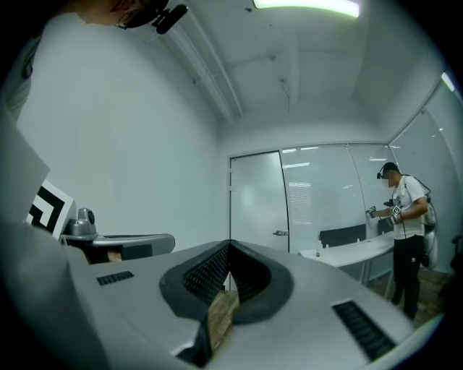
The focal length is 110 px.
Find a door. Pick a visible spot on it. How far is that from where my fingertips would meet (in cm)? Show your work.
Where the fingertips would meet: at (223, 237), depth ≈ 10.7 cm
Door: at (257, 202), depth ≈ 169.1 cm
Ahead = object depth - fingertip depth = 169.1 - 10.7 = 158.4 cm
Right of the fingertips ≈ 42.8 cm
Down from the fingertips ≈ 21.9 cm
Total distance = sqrt(ahead^2 + right^2 + down^2) = sqrt(158.4^2 + 42.8^2 + 21.9^2) = 165.5 cm
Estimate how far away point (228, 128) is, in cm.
229.9
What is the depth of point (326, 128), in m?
1.512
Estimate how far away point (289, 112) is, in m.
1.865
